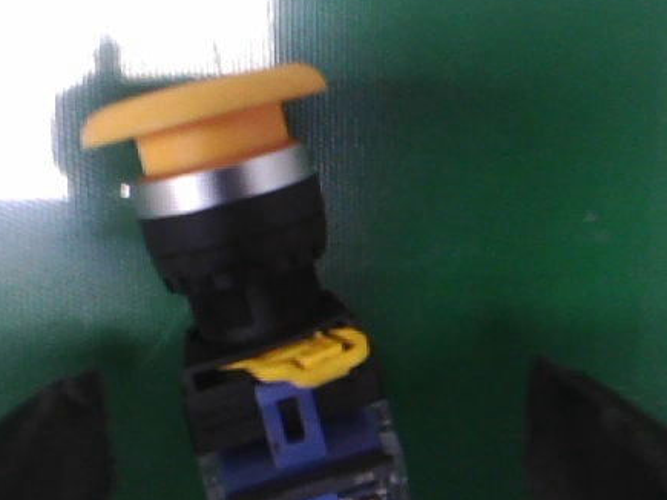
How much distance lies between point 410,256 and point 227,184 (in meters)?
0.045

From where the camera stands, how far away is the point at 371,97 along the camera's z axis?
0.443 feet

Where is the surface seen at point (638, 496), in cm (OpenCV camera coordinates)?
(3.5, 2.8, 8.8)

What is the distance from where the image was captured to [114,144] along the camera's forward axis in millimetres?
136

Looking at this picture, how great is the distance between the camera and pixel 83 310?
0.462 ft

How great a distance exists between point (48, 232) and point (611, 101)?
0.106m

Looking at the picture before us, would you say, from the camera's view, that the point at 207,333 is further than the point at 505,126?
No

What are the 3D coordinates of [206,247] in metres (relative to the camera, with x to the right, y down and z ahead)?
(-0.019, 0.000, 0.110)

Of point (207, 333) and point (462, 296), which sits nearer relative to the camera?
point (207, 333)

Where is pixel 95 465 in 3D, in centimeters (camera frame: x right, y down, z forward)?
(-3.3, 3.0, 10.4)

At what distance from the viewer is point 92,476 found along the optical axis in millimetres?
103

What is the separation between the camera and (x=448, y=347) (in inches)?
5.74

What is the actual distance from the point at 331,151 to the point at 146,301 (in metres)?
0.045

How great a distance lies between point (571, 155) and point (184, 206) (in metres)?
0.074

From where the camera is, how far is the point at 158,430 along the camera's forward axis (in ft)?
0.482

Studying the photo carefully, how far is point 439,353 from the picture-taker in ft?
0.479

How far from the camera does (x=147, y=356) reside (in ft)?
0.474

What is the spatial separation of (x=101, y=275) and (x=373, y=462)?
61 mm

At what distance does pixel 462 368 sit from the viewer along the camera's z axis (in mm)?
147

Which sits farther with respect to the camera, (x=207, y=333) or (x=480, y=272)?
(x=480, y=272)

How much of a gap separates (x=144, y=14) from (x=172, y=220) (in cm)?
4.3
